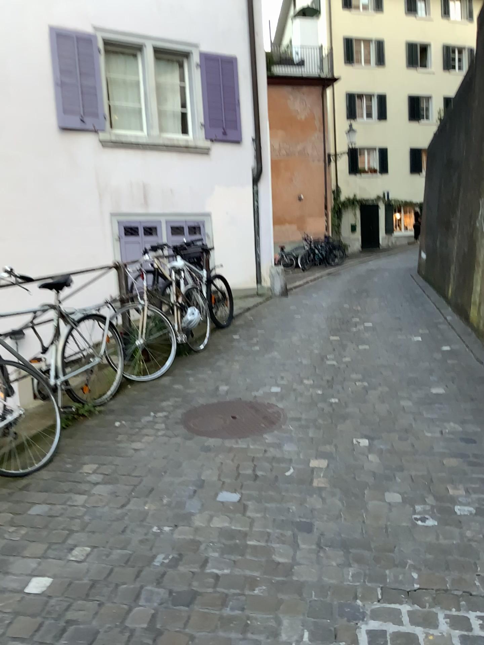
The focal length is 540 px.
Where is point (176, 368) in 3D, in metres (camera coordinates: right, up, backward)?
(-0.59, -0.48, -4.89)

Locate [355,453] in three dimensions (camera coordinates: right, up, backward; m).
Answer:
(0.65, -0.78, -3.03)

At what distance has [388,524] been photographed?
2.33 meters

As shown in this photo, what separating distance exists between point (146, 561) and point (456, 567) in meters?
1.20

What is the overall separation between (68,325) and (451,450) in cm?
260

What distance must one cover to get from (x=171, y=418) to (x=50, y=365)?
0.88 m

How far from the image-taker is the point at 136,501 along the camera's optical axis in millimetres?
2607

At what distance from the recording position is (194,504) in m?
2.56

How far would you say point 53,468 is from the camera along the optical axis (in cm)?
298

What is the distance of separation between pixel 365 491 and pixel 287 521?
0.47 meters

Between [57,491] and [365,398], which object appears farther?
[365,398]

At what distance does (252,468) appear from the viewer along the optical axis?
290 cm

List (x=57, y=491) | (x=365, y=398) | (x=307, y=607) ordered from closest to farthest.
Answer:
(x=307, y=607) → (x=57, y=491) → (x=365, y=398)

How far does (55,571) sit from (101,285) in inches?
97.8

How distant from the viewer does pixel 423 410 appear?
3611 mm

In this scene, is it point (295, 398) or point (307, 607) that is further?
point (295, 398)

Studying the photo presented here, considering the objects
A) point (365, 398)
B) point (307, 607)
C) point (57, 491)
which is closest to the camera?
point (307, 607)

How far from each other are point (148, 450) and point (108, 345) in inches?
50.2

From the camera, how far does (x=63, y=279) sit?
3740 millimetres

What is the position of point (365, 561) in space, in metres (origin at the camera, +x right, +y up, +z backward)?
(0.48, -0.96, -2.09)

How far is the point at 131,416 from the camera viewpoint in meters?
3.78

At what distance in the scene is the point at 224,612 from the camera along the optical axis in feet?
6.08
